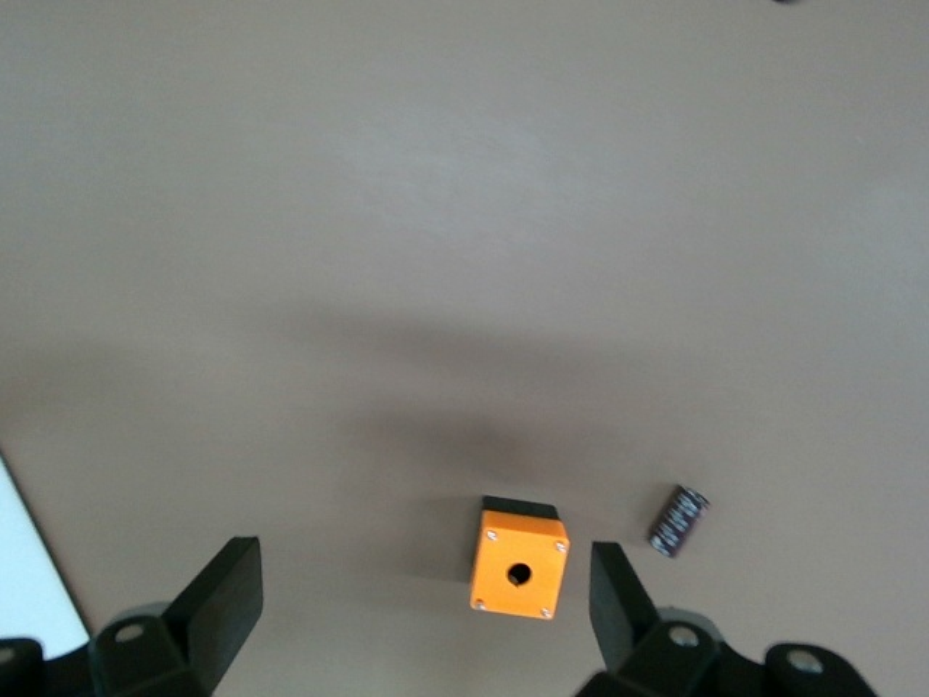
(1) Suppose the ribbed block near (x=678, y=520) was accidentally set down in the orange cube near (x=518, y=558)'s spot. To return it, should it go right or left in this view?
Solution: Right.
(2) To get the ribbed block near (x=678, y=520) sliding toward the orange cube near (x=518, y=558), which side of it do I hit, left or right, camera view?
Solution: Right.
